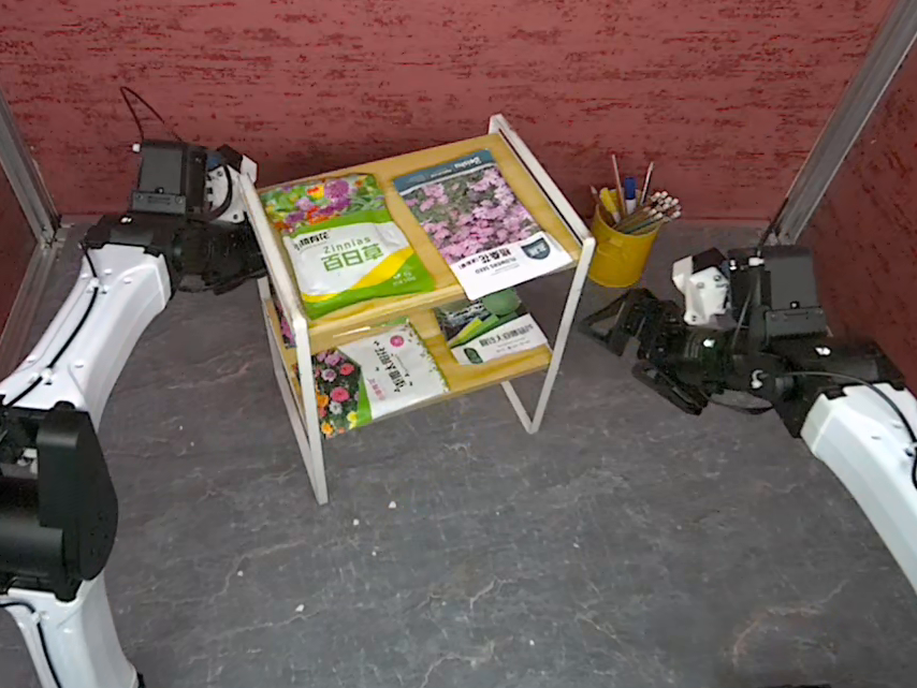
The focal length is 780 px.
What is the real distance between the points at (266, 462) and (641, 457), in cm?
47.3
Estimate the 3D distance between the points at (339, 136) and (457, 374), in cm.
45.1
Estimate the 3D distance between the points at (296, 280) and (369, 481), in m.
0.351
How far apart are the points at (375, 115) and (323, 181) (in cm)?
35.4
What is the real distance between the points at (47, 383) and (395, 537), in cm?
51.2
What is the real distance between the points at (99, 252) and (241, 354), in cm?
46.0
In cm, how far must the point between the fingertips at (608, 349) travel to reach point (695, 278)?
11.6
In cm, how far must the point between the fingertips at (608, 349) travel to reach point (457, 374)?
16.3
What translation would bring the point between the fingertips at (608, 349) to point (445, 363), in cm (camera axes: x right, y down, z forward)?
-16.9, 1.9, 4.4
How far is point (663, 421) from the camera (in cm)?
101.6
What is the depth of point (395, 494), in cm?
94.5
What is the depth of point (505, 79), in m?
1.068
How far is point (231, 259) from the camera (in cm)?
78.8
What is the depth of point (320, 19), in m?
0.993
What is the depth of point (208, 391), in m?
1.039
